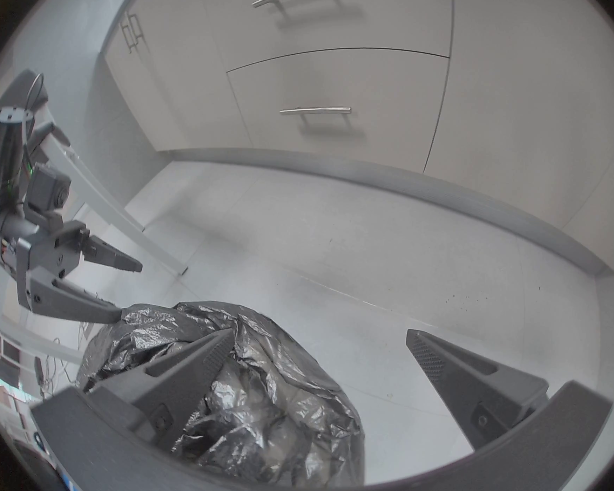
How far into the scene is the spot at pixel (327, 83), counting from the camera?
Answer:
25.5 cm
What is the distance between the camera and the spot at pixel (412, 336)?
Answer:
8.4 cm
What's the depth to the spot at pixel (436, 245)?
Answer:
33.5 cm
